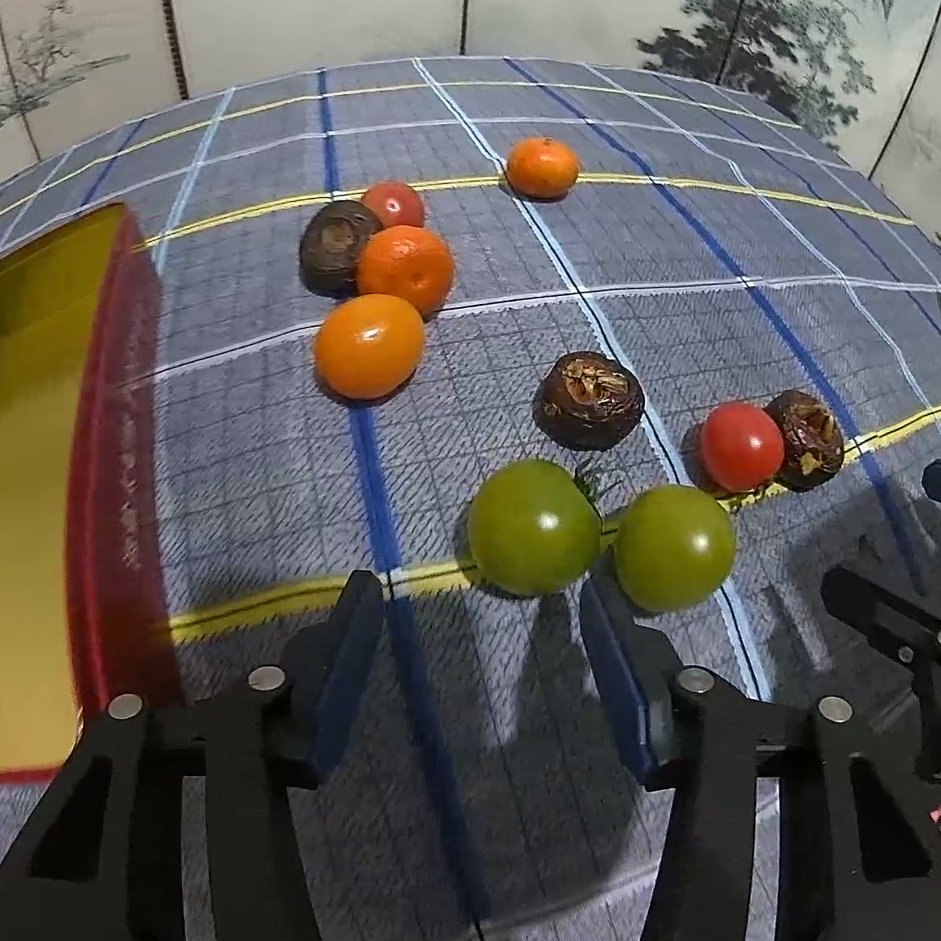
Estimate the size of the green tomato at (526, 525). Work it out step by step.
True span ≈ 3.5 cm
Endpoints: (491, 475), (568, 584)
Apparent span = √((568 - 491)² + (584 - 475)²) = 133 px
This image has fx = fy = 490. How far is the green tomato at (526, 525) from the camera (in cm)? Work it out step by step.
Distance from the camera = focal length × true span / apparent span = 490 × 3.5 / 133 = 12.9 cm
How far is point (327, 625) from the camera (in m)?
0.091
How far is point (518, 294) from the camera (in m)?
0.209
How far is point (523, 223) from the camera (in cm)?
23.9
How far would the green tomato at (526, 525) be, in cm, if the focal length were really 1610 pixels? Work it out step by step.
Distance from the camera = focal length × true span / apparent span = 1610 × 3.5 / 133 = 42.4 cm
